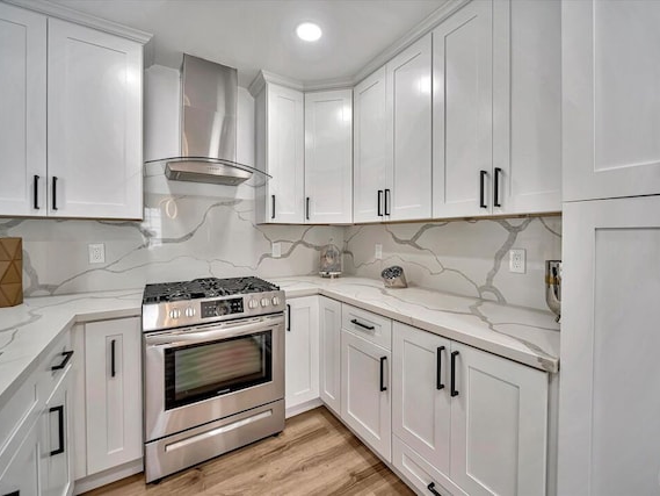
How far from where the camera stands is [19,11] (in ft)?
5.17

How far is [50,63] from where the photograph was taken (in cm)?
164

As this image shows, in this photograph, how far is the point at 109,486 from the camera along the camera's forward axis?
1.63 metres

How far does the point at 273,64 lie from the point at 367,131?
80cm

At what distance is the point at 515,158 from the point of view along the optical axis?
1239mm

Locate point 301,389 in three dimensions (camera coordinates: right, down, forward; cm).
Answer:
(-20, 99, 212)

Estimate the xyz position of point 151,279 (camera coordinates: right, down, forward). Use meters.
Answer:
(-1.25, 0.22, 2.20)

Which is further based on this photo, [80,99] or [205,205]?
[205,205]

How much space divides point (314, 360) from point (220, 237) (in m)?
1.19

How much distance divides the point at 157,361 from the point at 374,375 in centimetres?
114

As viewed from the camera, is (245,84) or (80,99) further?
(245,84)

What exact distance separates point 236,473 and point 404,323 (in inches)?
48.7

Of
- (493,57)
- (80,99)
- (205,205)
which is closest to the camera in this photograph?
(493,57)

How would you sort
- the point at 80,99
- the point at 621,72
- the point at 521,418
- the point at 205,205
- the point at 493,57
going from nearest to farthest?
the point at 621,72 < the point at 521,418 < the point at 493,57 < the point at 80,99 < the point at 205,205

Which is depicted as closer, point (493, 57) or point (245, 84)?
point (493, 57)

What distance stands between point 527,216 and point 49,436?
7.13 ft

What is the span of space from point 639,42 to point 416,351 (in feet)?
4.11

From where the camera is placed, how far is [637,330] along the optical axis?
0.72m

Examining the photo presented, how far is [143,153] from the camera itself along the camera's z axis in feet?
6.71

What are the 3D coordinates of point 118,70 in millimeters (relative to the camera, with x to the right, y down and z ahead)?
(-1201, -1016, 1796)

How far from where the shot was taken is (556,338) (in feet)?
3.51

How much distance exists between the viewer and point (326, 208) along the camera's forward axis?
238 centimetres

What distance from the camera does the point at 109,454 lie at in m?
1.58
